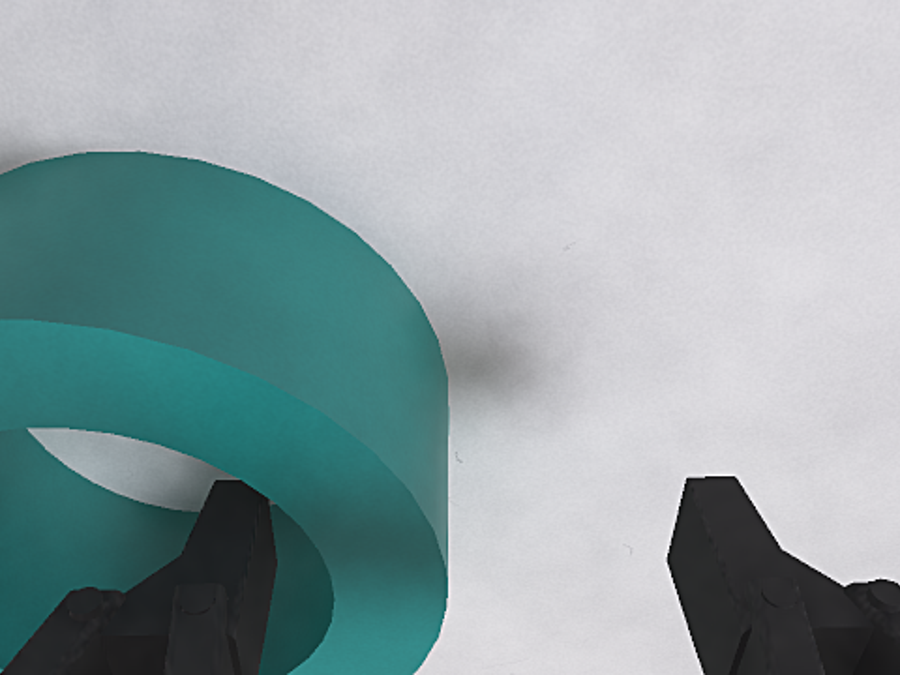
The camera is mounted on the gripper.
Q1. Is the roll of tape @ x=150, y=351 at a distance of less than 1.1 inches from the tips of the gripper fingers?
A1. nope

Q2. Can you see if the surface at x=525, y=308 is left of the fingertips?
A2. nope

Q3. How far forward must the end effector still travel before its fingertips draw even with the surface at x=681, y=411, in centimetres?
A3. ~3.9 centimetres

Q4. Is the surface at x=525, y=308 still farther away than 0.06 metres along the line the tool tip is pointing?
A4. nope

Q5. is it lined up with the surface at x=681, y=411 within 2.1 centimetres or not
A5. nope

